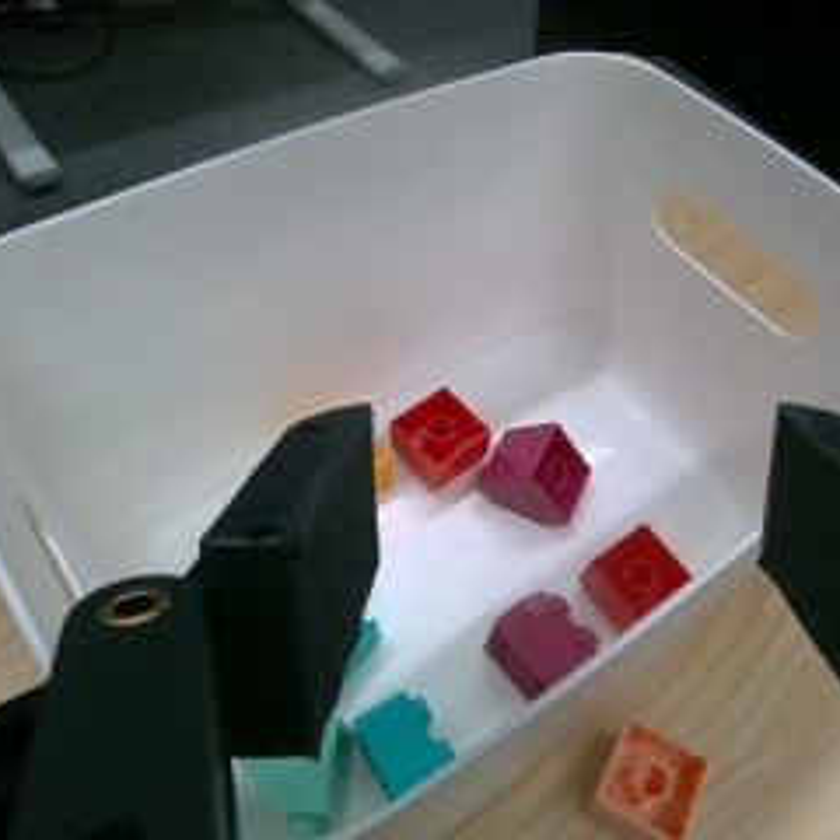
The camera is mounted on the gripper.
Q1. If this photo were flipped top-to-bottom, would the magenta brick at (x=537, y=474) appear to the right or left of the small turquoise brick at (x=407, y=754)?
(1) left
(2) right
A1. 2

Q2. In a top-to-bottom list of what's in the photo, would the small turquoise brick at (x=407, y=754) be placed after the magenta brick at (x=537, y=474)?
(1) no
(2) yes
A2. 2

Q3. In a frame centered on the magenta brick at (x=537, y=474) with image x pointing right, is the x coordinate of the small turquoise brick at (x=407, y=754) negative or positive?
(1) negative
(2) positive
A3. 1

